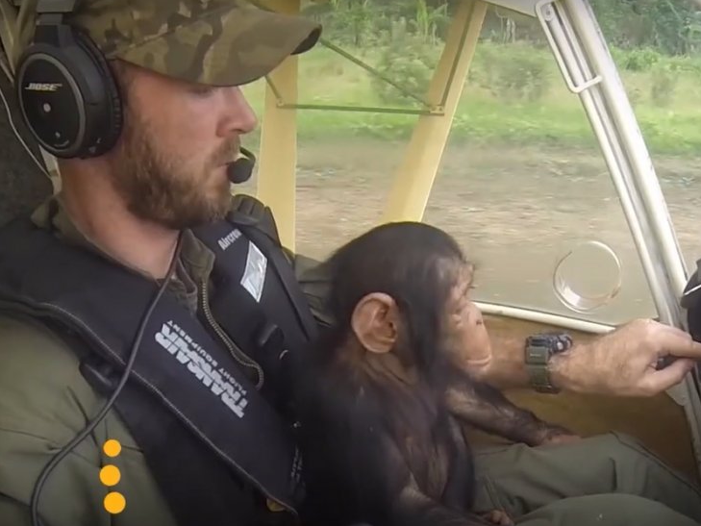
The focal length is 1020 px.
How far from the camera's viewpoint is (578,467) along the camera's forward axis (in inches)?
52.9

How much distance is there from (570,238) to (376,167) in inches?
11.2

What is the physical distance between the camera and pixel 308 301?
135 centimetres

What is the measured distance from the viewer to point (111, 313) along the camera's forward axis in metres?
1.03

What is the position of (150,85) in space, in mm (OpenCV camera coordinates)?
(-205, -183, 1043)

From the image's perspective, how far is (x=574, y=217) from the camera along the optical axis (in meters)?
1.34

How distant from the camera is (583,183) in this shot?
50.4 inches

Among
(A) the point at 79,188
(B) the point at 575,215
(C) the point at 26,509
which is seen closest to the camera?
(C) the point at 26,509

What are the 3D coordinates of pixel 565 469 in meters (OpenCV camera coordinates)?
(0.28, 0.27, 1.35)

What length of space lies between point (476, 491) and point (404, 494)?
0.20 meters

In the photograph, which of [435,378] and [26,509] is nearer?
[26,509]

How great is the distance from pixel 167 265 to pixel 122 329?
0.51ft

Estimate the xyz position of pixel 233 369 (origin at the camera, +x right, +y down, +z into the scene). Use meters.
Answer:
(-0.13, 0.12, 1.13)

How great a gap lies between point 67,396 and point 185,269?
0.83 feet

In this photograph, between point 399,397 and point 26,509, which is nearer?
point 26,509

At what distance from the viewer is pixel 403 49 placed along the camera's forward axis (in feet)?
4.03

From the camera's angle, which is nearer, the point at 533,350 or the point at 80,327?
the point at 80,327

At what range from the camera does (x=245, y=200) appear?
1.37 meters

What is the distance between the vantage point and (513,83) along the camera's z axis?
1.25m

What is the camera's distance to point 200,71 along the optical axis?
1.03 m

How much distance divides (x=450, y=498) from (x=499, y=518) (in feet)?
0.21

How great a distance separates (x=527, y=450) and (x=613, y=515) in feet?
0.68

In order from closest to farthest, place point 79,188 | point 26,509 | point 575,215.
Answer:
1. point 26,509
2. point 79,188
3. point 575,215
